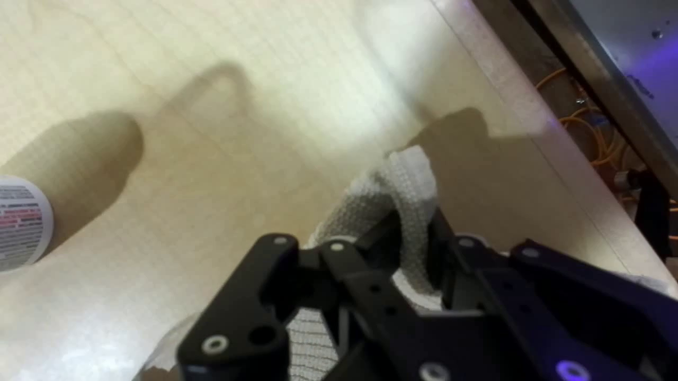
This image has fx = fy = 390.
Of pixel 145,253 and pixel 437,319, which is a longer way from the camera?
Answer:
pixel 145,253
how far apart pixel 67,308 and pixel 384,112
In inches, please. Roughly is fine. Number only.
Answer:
8
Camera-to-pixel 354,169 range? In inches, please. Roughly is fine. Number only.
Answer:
8
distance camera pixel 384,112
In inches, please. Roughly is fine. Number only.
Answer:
8
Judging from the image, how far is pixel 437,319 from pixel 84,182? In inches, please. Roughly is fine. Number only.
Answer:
8
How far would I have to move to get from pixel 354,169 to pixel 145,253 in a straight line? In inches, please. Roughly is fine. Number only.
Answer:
5
